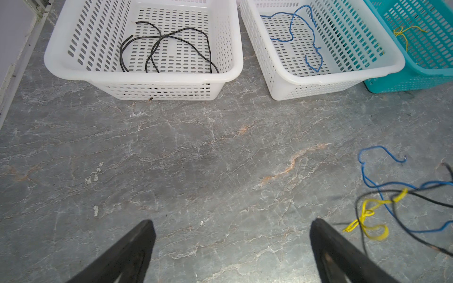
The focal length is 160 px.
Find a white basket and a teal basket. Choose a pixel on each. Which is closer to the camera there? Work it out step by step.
White basket: pixel (95, 24), depth ≈ 27.7 cm
Teal basket: pixel (416, 14), depth ≈ 45.1 cm
Depths: 27.7 < 45.1
Closer to the camera: white basket
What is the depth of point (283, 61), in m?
0.39
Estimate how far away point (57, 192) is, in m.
0.24
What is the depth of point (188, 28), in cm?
38.6
